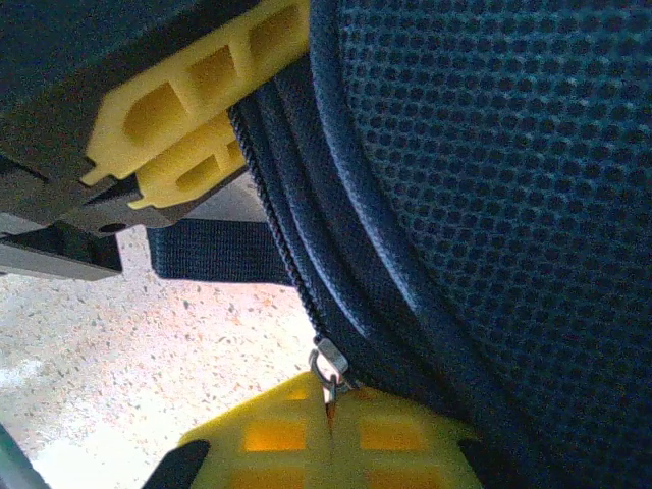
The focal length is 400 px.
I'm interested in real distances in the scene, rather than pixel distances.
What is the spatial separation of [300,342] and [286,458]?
10.5 cm

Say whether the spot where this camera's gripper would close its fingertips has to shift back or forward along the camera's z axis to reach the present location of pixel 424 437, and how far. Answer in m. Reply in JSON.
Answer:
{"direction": "back", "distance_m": 0.028}

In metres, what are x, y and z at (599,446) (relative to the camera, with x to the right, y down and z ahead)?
(0.041, 0.030, 0.060)

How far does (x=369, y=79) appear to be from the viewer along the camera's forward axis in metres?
0.06

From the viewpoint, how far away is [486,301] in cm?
6.4

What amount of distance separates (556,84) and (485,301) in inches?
1.31

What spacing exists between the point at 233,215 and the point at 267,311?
4.3 centimetres

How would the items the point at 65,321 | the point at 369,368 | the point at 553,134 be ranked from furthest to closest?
the point at 65,321 → the point at 369,368 → the point at 553,134

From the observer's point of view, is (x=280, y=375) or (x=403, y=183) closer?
(x=403, y=183)

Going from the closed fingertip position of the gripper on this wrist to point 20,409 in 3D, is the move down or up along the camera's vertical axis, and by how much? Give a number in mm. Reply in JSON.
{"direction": "down", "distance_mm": 76}

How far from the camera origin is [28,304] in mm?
251

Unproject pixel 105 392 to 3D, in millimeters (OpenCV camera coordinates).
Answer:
(-128, 83, 227)

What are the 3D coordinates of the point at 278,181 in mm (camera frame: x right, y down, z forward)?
(-10, -14, 82)

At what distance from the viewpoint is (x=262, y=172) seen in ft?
0.27

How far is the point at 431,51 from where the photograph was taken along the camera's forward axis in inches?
2.40

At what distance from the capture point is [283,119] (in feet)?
0.26

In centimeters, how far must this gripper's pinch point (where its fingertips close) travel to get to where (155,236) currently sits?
11.6

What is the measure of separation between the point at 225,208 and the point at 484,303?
128mm

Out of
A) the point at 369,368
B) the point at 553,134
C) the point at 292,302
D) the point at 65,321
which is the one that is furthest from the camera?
the point at 65,321

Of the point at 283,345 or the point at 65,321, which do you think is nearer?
the point at 283,345

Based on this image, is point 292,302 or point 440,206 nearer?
point 440,206

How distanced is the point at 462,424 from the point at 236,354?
130 mm

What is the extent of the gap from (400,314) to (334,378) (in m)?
0.02

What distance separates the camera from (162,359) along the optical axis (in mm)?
202

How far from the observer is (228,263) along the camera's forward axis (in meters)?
0.17

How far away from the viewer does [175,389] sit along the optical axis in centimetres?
20.0

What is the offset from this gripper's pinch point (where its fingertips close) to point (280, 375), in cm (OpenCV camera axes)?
(-2.1, 1.9, 7.7)
